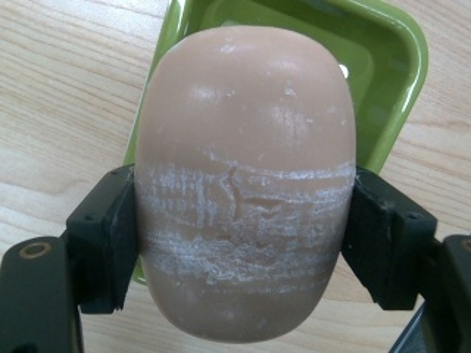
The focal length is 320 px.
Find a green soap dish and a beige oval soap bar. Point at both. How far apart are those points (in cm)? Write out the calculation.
Green soap dish: pixel (370, 33), depth ~ 11.8 cm
Beige oval soap bar: pixel (243, 169), depth ~ 6.8 cm
Difference in the image plane ~ 7.3 cm
Depth difference = 11.8 - 6.8 = 5.0 cm
Distance = sqrt(difference in the image plane**2 + depth difference**2) = sqrt(7.3**2 + 5.0**2) = 8.8 cm
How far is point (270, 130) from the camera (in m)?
0.067
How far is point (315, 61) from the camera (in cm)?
7.0
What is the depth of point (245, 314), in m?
0.079
